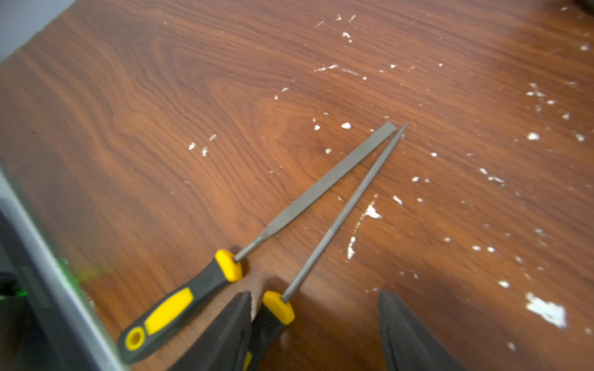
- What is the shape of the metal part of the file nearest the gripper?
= Long, thin and pointed
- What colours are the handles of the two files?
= Black and yellow
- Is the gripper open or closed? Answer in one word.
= Open
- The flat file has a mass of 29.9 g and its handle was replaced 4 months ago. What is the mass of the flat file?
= The flat file has a mass of 29.9 g.
- Using depth, how far is the flat file near (321, 185) from the round file near (344, 209)? Report lengths in centimetres. A rough figure will do.
= 2
